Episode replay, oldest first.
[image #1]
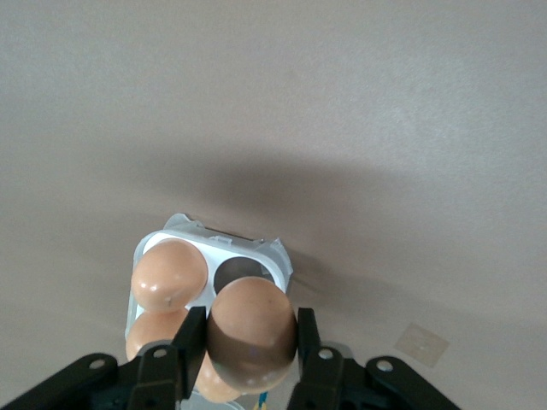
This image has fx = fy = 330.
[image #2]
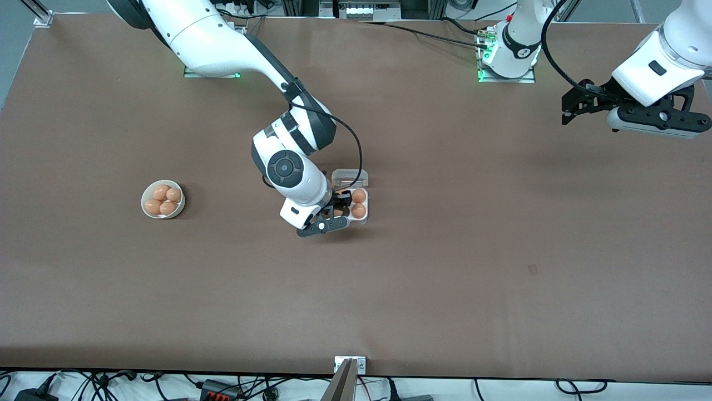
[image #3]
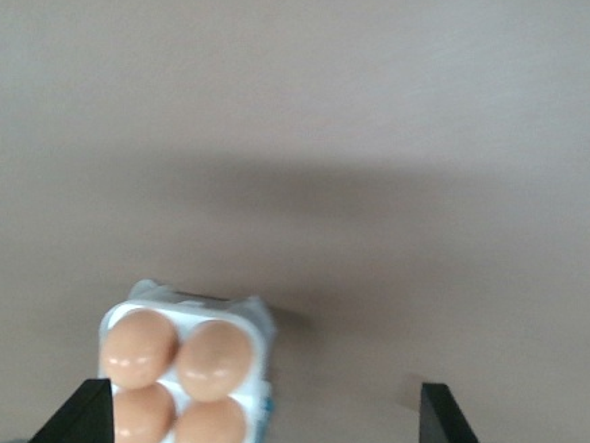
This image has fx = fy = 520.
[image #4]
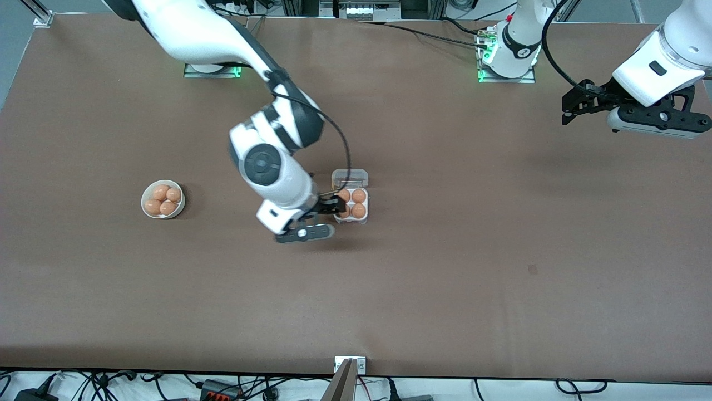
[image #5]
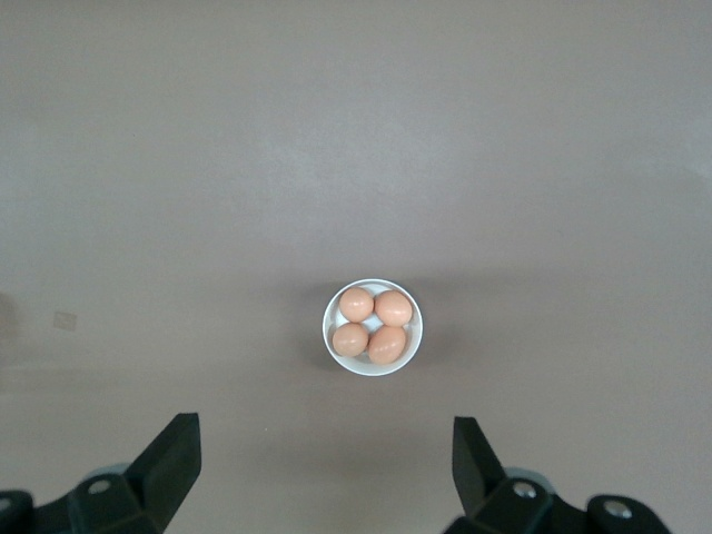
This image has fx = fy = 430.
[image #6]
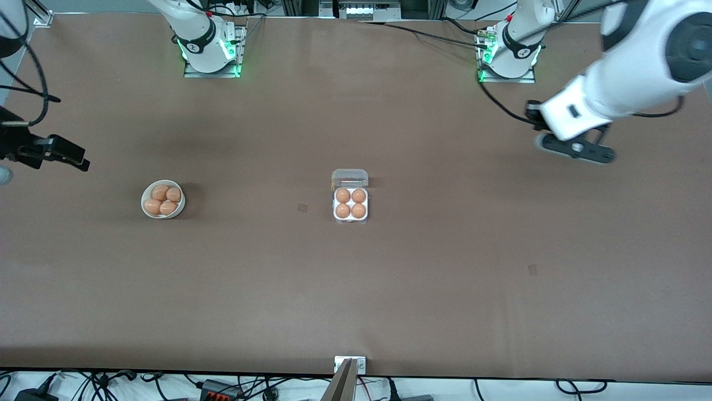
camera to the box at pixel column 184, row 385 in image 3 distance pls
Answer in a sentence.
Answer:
The camera sees the box at pixel column 184, row 385 in image 3 at a depth of 0.301 meters.
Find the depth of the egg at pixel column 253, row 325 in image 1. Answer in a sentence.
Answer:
Relative to the camera, the egg at pixel column 253, row 325 in image 1 sits at a depth of 0.136 meters.
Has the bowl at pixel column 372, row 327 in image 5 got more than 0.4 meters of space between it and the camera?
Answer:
yes
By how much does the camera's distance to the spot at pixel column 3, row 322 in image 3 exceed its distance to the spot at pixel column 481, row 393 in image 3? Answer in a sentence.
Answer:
How much farther the spot at pixel column 3, row 322 in image 3 is than the spot at pixel column 481, row 393 in image 3 from the camera: 0.057 meters.
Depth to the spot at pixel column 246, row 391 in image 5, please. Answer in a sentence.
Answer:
The scene depth at the spot at pixel column 246, row 391 in image 5 is 0.578 meters.
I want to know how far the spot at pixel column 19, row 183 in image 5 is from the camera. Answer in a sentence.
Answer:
The spot at pixel column 19, row 183 in image 5 lies at roughly 0.548 meters from the camera.
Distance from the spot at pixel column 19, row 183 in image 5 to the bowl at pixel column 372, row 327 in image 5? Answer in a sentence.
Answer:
The segment joining the bowl at pixel column 372, row 327 in image 5 and the spot at pixel column 19, row 183 in image 5 has a length of 0.490 meters.
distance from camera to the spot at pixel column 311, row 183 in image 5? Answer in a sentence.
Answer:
The z-distance from the camera to the spot at pixel column 311, row 183 in image 5 is 0.543 meters.
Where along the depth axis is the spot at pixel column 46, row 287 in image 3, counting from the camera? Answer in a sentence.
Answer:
Seen from the camera, the spot at pixel column 46, row 287 in image 3 lies at a depth of 0.364 meters.
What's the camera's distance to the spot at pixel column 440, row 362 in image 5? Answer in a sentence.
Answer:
The photo places the spot at pixel column 440, row 362 in image 5 at a depth of 0.570 meters.
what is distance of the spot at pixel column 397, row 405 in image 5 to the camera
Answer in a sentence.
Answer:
The spot at pixel column 397, row 405 in image 5 is at a depth of 0.578 meters.
